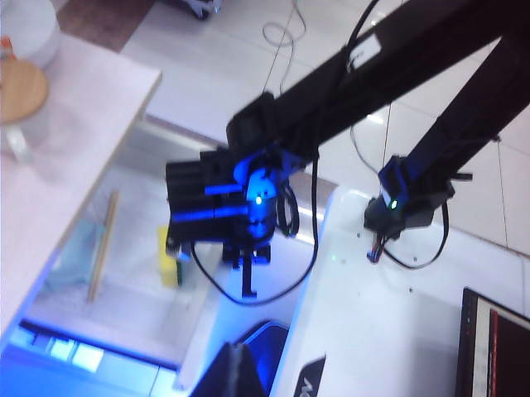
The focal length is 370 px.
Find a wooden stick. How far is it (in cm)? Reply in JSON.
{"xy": [113, 203], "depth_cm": 65.2}
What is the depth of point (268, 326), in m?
1.092
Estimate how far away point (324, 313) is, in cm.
49.0
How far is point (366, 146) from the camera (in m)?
1.672
